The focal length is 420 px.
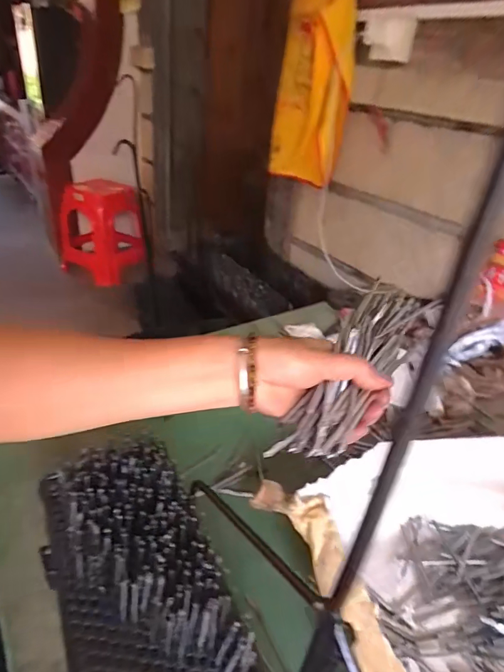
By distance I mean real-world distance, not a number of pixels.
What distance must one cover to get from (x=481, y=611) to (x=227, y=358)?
0.43 metres

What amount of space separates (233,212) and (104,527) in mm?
1687

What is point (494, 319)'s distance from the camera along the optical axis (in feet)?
3.11

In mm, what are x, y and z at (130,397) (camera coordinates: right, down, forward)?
(-90, 45, 307)

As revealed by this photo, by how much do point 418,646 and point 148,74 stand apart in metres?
2.80

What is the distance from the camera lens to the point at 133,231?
2541 mm

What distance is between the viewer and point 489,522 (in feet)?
1.90

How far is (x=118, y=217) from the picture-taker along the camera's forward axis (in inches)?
97.89

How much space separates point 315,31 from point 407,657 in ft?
4.26

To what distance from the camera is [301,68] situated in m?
1.17

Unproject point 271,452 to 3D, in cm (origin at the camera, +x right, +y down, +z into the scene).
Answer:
(1.5, 8.7, 31.1)

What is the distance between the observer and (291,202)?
1475mm

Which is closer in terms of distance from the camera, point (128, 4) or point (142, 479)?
point (142, 479)

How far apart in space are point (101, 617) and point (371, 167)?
1244mm

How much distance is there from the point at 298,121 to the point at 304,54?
0.576ft

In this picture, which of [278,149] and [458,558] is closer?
[458,558]

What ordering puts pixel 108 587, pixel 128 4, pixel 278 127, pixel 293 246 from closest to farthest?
pixel 108 587, pixel 278 127, pixel 293 246, pixel 128 4

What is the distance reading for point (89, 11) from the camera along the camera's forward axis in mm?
2169

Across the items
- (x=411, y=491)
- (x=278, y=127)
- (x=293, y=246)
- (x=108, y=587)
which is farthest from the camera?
(x=293, y=246)

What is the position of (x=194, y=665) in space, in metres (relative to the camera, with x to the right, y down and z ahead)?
(-0.048, 0.274, 0.346)

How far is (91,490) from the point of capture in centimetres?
41.9

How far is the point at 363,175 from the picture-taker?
126.7 centimetres

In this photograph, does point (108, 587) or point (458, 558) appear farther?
point (458, 558)
